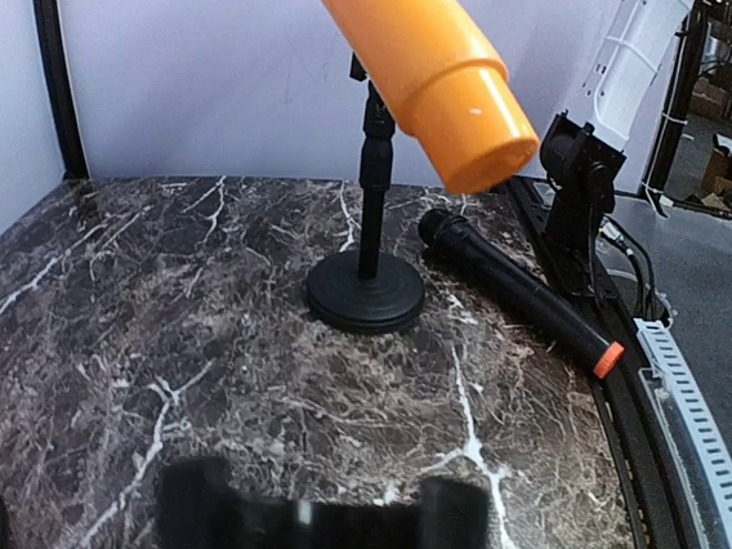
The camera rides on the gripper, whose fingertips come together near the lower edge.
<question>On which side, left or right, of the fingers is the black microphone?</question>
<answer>Right</answer>
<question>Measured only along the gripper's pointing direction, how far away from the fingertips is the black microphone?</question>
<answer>27.4 cm</answer>
